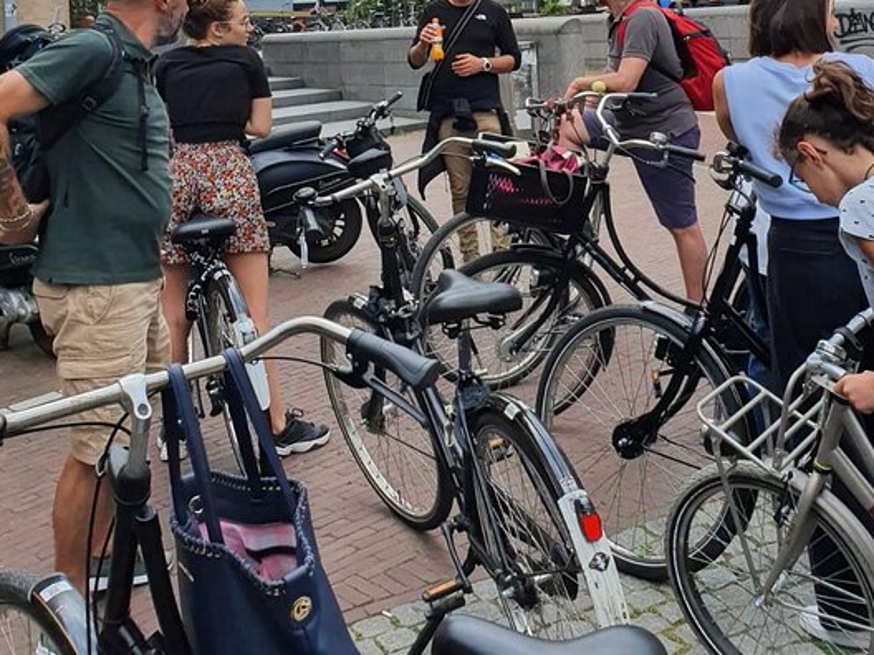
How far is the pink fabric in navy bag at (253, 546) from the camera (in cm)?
268.2
